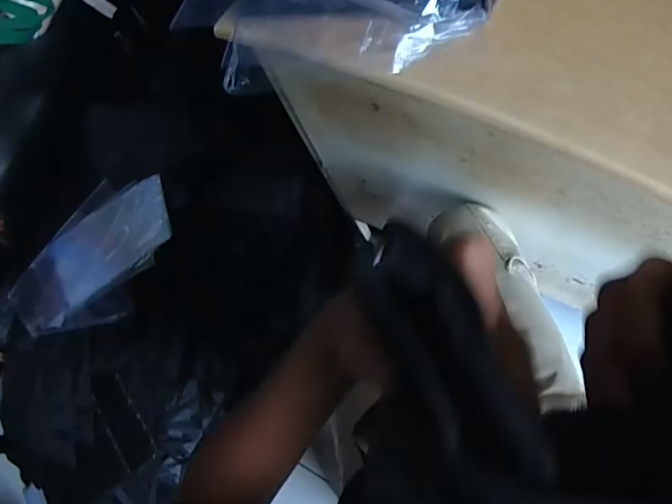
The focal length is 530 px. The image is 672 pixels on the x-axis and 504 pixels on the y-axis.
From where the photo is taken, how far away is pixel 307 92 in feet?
2.135

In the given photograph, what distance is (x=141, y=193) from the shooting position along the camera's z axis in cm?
113.1

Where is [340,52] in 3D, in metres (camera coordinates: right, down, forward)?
(-0.004, -0.201, 0.508)

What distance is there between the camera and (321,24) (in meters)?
0.506

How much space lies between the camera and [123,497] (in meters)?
1.019

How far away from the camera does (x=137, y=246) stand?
1.090 metres

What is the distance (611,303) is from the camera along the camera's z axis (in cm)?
18.6

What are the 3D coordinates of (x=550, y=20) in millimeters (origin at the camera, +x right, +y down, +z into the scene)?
(203, -244, 470)

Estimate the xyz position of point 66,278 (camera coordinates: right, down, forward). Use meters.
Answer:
(-0.634, 0.043, 1.103)

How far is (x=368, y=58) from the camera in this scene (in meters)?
0.497

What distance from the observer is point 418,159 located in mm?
702

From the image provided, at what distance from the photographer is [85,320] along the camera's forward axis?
42.70 inches
